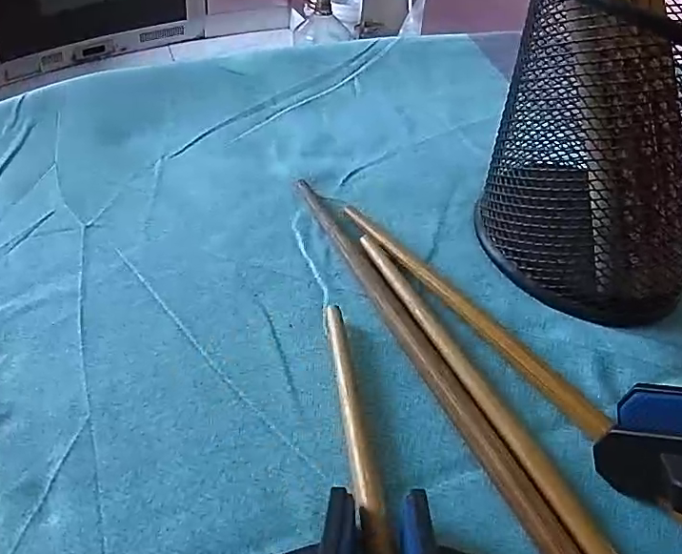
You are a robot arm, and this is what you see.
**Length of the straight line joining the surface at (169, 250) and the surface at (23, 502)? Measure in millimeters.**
85

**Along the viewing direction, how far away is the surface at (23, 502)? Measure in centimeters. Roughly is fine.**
11

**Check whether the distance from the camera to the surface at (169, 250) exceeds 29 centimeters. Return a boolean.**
false

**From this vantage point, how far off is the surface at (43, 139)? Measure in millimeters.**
209

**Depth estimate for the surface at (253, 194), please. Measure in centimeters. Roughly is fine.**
19

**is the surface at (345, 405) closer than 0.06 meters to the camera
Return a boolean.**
false

